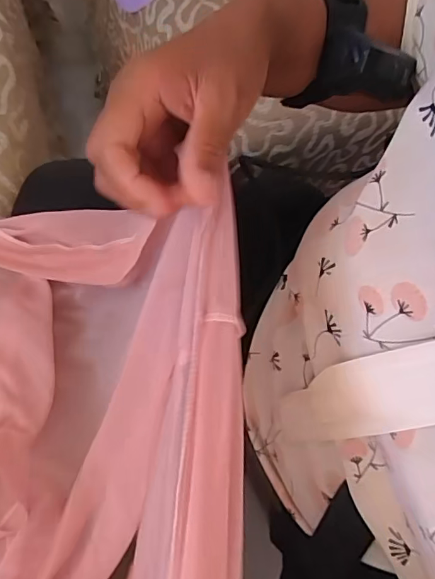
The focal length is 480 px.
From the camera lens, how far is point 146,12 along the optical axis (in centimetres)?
59.1

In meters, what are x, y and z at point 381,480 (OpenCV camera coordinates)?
(0.095, 0.111, 0.304)

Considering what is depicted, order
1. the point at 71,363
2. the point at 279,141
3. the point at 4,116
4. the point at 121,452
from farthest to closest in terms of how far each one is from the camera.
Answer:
the point at 279,141 → the point at 4,116 → the point at 71,363 → the point at 121,452

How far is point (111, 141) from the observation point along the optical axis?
22.2 centimetres

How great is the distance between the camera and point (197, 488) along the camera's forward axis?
0.218 m

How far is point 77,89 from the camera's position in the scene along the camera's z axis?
1.002 metres

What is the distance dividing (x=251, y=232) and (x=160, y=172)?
0.182 meters

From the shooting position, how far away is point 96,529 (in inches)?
14.39

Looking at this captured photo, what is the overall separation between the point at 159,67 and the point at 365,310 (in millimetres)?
171

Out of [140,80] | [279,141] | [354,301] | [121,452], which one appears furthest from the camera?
[279,141]

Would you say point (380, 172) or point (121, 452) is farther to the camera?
point (121, 452)

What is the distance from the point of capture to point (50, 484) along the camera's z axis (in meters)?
0.383

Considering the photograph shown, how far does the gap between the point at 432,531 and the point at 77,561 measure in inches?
9.67

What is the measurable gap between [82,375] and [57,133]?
50.3 centimetres

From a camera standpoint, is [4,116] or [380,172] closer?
[380,172]

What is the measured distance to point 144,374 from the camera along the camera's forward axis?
1.141 ft

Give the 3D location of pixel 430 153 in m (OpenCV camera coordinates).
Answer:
(0.121, -0.080, 0.281)

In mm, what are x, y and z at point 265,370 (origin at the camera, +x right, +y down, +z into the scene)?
(36, 61, 389)

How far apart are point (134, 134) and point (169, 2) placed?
0.455 meters

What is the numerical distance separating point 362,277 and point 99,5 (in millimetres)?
729

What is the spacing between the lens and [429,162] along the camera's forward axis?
280 millimetres

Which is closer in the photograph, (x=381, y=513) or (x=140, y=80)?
(x=140, y=80)

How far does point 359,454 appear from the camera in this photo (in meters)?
0.311
